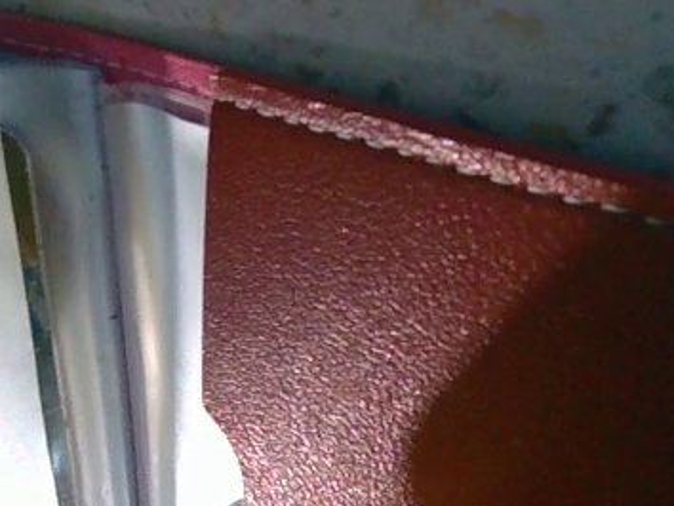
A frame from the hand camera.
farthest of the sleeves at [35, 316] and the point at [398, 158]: The sleeves at [35, 316].
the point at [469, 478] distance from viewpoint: 7 cm.
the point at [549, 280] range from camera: 6 cm.
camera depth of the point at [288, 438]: 9 cm.
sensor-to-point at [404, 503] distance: 8 cm.
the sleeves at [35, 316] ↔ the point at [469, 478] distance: 6 cm.
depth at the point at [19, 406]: 11 cm.
